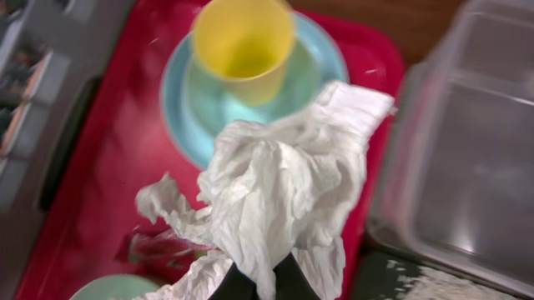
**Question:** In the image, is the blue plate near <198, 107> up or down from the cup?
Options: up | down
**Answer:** down

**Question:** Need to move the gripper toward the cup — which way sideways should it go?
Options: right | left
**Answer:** left

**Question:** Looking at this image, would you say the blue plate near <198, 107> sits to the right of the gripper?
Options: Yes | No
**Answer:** No

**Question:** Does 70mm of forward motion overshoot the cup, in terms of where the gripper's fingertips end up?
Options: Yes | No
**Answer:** No

